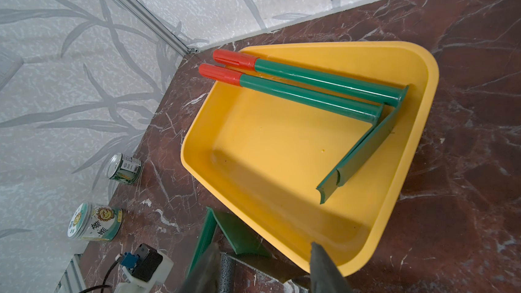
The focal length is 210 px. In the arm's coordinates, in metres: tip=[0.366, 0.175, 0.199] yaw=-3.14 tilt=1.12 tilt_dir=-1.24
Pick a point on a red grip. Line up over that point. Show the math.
Red grip: pixel (234, 58)
Spot straight below the gripper: (359, 264)
Offset right in the image ≈ -0.132 m
Offset up in the image ≈ 0.308 m
Image right, in the arm's axes = (cos(yaw), sin(yaw)) = (cos(-3.14), sin(-3.14)) = (-1.000, -0.002)
Image up, in the arm's axes = (-sin(yaw), cos(yaw)) = (0.002, -1.000)
Move = offset right · image right + offset up · image up = -0.132 · (-1.000, -0.002) + 0.308 · (0.002, -1.000) = (0.133, -0.308) m
Goal = tip + move = (0.366, 0.175) + (0.133, -0.308) = (0.499, -0.133) m
Length of the move = √(0.133² + (-0.308)²) = 0.335 m
Lined up already (within 0.02 m)? 0.335 ≥ 0.02, so no
